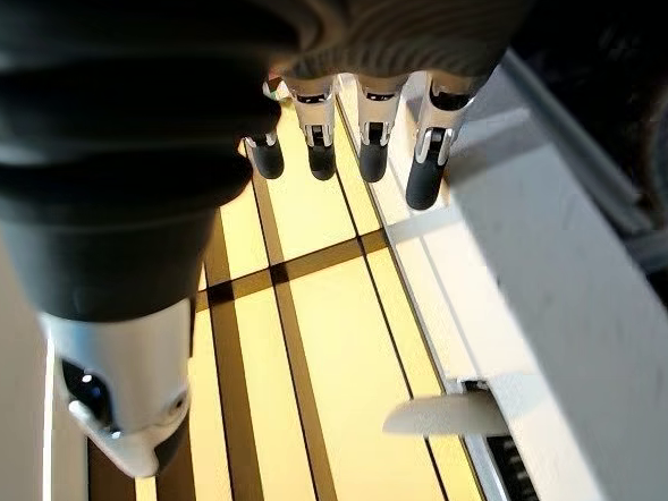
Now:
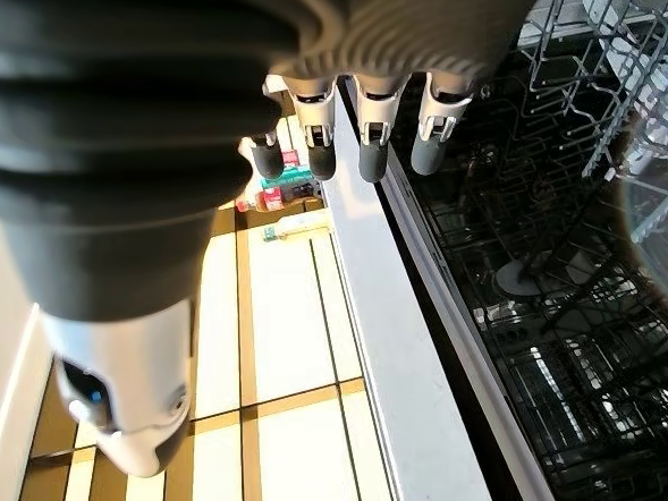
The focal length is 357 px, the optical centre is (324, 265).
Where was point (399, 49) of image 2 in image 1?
on the gripper
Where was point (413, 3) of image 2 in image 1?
on the gripper
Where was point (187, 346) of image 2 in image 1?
on the gripper
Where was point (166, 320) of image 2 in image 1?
on the gripper
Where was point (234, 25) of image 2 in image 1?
on the gripper
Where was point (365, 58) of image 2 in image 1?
on the gripper
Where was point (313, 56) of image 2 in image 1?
on the gripper
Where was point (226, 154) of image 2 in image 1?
on the gripper
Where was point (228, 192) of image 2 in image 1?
on the gripper
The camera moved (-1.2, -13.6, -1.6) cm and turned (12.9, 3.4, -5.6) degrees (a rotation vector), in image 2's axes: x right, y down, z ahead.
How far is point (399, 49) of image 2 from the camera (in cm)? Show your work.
Same point in image 1: it moves with the camera, so can't triangulate
Estimated depth ≈ 7.0 cm
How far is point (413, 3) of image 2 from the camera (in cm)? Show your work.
Same point in image 1: it moves with the camera, so can't triangulate
Estimated depth ≈ 6.0 cm
